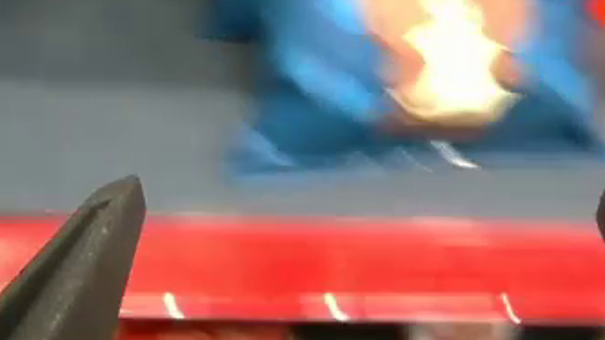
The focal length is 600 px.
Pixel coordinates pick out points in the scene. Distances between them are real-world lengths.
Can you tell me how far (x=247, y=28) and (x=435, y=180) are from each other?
0.622 feet

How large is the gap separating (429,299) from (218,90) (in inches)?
7.09

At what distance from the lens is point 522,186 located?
29.6 cm

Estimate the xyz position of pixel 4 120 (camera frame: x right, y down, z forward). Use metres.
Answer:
(-0.159, -0.026, 0.332)

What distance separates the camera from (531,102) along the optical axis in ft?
0.983

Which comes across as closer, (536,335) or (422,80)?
(422,80)

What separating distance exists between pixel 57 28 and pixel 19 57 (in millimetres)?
46

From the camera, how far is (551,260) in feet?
0.899

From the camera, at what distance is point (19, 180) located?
29.0 centimetres

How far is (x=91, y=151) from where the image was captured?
312mm

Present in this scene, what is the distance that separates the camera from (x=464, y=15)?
300 mm

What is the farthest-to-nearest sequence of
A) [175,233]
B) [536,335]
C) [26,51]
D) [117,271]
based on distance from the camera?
[536,335], [26,51], [175,233], [117,271]

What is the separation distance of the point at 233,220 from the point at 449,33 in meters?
0.140

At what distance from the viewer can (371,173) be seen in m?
0.302

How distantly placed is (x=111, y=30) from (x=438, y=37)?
242mm

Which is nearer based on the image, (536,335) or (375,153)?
(375,153)

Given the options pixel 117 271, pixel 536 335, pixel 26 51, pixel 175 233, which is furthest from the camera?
pixel 536 335

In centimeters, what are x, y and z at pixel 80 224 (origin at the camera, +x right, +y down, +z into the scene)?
(-3.9, 1.0, 10.8)

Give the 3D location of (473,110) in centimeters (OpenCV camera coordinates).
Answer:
(8.8, -3.1, 30.6)

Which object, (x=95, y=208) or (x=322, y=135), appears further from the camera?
(x=322, y=135)

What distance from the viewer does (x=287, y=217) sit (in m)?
0.276

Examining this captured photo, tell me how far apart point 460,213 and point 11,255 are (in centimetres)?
20.6

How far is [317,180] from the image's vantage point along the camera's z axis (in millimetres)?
297
